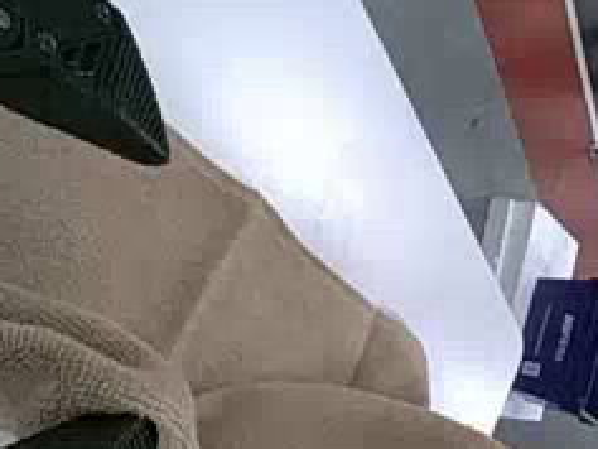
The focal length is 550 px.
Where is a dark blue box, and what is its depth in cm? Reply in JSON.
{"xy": [576, 331], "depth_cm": 211.0}
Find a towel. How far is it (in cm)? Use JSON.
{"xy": [127, 288], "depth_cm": 32.2}
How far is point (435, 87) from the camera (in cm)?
198.0
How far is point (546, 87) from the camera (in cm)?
269.3
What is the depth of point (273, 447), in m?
0.338
